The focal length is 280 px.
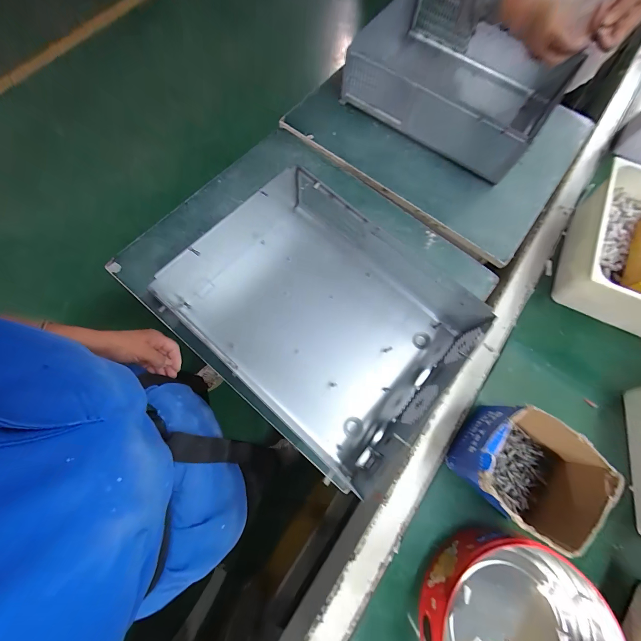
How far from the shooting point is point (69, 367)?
0.680 feet

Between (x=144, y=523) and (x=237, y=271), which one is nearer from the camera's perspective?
(x=144, y=523)

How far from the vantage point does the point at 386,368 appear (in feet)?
1.62

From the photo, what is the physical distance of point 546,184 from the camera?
634mm

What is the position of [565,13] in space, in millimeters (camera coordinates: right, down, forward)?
(481, -602, 544)

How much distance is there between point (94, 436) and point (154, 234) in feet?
1.53

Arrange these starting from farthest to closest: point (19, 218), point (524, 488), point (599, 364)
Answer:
point (19, 218) > point (599, 364) > point (524, 488)

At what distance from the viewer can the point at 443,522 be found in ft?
1.48

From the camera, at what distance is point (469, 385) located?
495 millimetres

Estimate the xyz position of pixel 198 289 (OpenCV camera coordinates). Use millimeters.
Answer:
(-226, -58, 513)

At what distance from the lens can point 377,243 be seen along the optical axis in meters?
0.48

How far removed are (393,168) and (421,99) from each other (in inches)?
5.89

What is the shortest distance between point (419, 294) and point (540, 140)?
0.54 meters

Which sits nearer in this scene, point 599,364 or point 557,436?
point 557,436

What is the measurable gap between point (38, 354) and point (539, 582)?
0.69 meters

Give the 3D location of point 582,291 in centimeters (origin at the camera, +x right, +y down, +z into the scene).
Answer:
(46.8, -5.2, 49.6)

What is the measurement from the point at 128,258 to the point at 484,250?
2.326 feet

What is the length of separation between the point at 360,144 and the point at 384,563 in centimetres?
78.9

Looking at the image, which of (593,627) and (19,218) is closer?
(593,627)

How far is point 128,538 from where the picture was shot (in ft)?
0.58

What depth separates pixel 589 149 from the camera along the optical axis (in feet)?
2.21

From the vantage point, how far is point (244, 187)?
577 mm

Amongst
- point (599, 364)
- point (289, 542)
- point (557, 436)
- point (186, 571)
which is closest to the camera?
point (186, 571)
